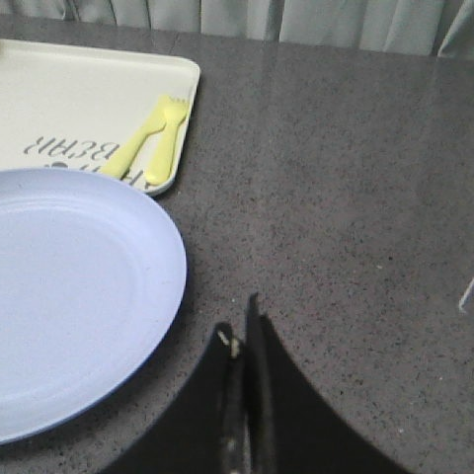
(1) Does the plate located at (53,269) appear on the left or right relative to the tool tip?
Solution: left
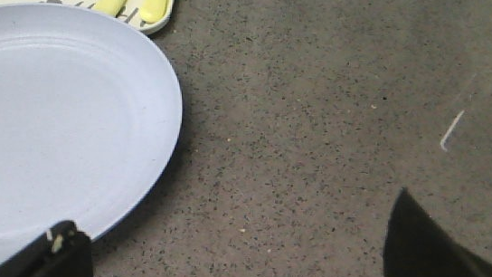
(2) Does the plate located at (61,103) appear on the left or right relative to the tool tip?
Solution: left
